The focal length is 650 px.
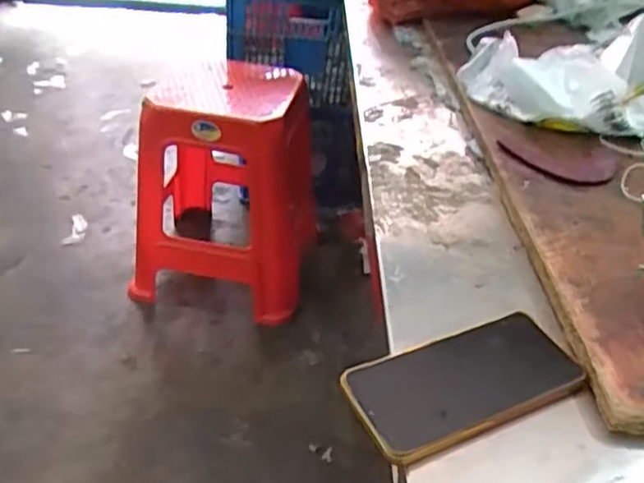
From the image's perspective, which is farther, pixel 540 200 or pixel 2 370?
pixel 2 370

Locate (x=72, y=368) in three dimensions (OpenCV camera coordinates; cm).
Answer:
(-53.3, 27.2, 138.7)

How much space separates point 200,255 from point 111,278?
27.7 cm

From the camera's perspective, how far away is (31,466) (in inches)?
46.65

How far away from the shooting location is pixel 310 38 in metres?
1.568

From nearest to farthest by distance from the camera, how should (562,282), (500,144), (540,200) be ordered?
(562,282), (540,200), (500,144)

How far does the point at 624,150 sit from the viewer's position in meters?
0.699

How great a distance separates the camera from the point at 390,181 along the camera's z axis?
2.166 feet

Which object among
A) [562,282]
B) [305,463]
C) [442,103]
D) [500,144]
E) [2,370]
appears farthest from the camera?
[2,370]

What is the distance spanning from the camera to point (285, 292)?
150.7 cm

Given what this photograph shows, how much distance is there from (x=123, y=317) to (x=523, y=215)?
116.6 centimetres

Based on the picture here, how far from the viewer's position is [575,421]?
430mm

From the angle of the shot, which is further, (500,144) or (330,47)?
(330,47)

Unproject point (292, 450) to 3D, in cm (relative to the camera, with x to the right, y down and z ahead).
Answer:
(-5.6, 39.2, 121.6)

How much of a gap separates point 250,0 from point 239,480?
3.338 ft

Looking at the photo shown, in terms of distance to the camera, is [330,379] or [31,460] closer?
[31,460]

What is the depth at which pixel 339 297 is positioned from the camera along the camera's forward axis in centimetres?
154.6

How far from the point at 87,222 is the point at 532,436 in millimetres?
1610

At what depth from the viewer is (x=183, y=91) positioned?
4.637 feet

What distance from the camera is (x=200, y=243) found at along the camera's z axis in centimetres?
147.4

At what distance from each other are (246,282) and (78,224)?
614 millimetres

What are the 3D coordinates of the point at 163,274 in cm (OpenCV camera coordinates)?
(-37.2, 7.8, 151.7)

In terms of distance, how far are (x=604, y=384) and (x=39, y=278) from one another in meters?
1.547
